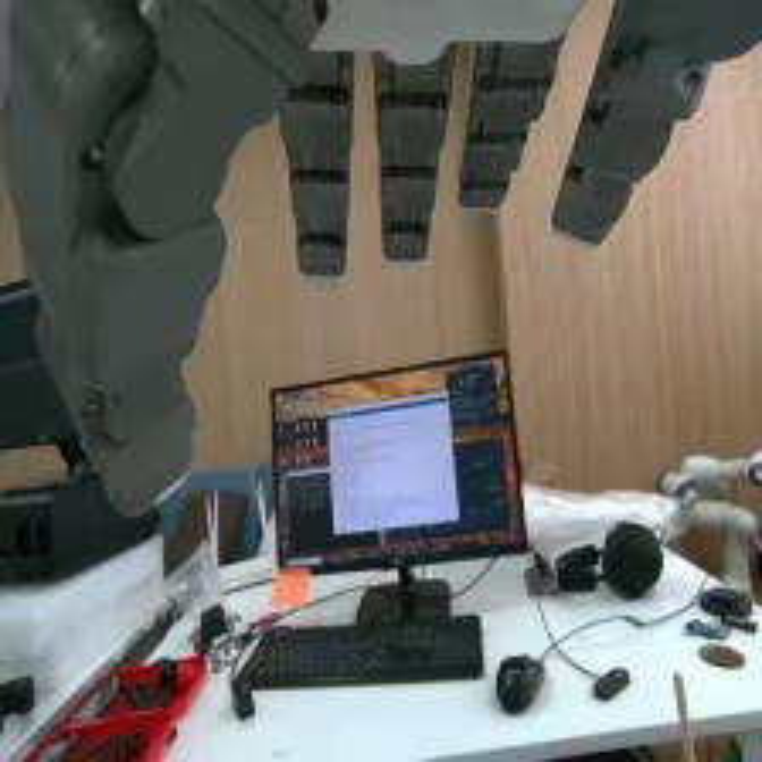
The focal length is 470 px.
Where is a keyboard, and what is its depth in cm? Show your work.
Location: (447, 648)
Opposite edges: (248, 661), (479, 647)
Size in the image = sqrt((479 - 248)^2 + (661 - 647)^2) = 231 px
Actual size: about 42.1 cm
Distance from the camera = focal length * actual size / size in the image = 470 * 42.1 / 231 = 85.7 cm
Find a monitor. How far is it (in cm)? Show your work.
Location: (406, 471)
Opposite edges: (278, 501), (519, 479)
Size in the image = sqrt((519 - 278)^2 + (501 - 479)^2) = 242 px
Actual size: about 51.5 cm
Distance from the camera = focal length * actual size / size in the image = 470 * 51.5 / 242 = 100.0 cm
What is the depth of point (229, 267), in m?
2.688
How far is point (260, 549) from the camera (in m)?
2.295
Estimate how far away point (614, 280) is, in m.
2.397
